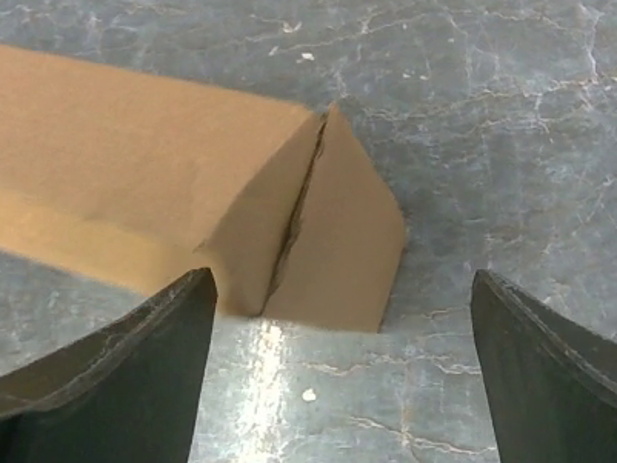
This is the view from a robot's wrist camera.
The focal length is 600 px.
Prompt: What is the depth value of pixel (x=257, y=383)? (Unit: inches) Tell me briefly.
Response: About 14 inches.

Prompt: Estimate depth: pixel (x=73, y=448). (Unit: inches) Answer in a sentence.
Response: It's roughly 3 inches from the lens.

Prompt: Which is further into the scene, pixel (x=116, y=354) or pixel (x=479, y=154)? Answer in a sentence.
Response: That's pixel (x=479, y=154).

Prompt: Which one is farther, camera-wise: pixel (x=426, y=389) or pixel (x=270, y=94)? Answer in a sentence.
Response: Pixel (x=270, y=94) is further away.

